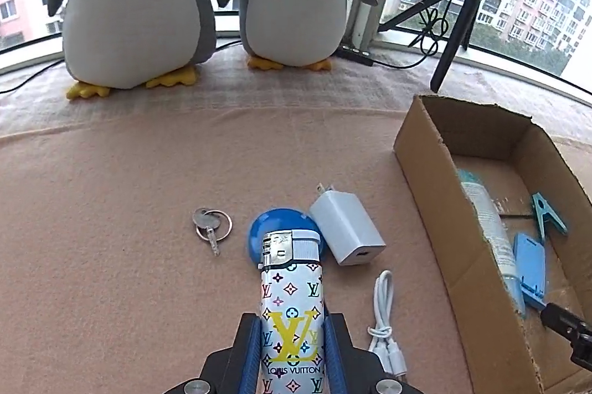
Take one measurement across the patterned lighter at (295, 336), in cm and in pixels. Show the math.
Actual span ≈ 2.0 cm
Edge pixels: (262, 337), (323, 336)
Span in the image = √((323 − 262)² + (337 − 336)²) = 61 px
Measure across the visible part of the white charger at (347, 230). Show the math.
Actual span ≈ 5.6 cm
Edge pixels: (323, 188), (366, 262)
Span in the image = √((366 − 323)² + (262 − 188)²) = 86 px
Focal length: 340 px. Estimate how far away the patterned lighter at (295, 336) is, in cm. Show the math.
Distance from the camera = focal length × actual span / span in the image = 340 × 2.0 / 61 = 11.1 cm
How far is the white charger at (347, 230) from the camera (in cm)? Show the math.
Distance from the camera = focal length × actual span / span in the image = 340 × 5.6 / 86 = 22.1 cm
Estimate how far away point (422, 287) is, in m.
0.227
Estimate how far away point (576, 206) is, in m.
0.241
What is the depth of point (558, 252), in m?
0.260
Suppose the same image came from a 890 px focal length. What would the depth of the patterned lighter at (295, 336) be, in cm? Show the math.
Distance from the camera = focal length × actual span / span in the image = 890 × 2.0 / 61 = 29.2 cm
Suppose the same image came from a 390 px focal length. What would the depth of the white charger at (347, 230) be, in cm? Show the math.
Distance from the camera = focal length × actual span / span in the image = 390 × 5.6 / 86 = 25.4 cm
